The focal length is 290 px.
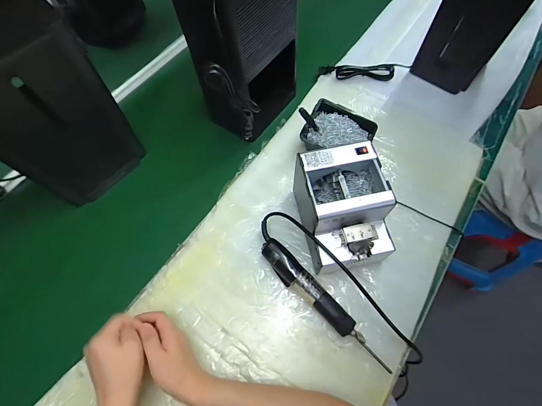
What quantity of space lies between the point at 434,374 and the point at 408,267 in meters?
1.310

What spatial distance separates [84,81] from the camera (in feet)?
1.456

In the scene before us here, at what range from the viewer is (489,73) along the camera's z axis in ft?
2.542

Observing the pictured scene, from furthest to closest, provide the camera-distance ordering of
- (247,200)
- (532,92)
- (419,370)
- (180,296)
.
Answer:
(419,370) > (532,92) > (247,200) > (180,296)

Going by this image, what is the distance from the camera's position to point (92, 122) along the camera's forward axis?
500 mm

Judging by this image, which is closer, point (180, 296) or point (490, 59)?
point (180, 296)

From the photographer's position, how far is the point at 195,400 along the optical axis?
1.312 ft

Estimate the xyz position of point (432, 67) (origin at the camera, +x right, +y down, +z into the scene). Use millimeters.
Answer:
(400, -334, 718)

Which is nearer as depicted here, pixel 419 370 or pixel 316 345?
pixel 316 345

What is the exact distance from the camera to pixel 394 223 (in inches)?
22.19

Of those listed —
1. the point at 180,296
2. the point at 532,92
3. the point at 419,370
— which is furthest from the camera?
the point at 419,370

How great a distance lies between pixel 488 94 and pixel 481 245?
51.6cm

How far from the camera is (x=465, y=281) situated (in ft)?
3.792

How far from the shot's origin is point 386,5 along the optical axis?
3.050ft

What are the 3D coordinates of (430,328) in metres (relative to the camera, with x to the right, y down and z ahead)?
(0.763, 0.602, 1.393)

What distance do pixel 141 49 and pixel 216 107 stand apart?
0.448 meters

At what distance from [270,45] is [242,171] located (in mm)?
254

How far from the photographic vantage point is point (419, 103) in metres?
0.716

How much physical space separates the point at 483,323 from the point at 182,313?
1.293 metres

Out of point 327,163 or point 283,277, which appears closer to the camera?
point 327,163

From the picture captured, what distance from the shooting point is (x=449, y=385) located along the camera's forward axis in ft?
4.734

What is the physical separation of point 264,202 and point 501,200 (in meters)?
0.654

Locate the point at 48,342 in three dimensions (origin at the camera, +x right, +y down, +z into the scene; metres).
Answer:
(-0.502, 0.315, 0.657)
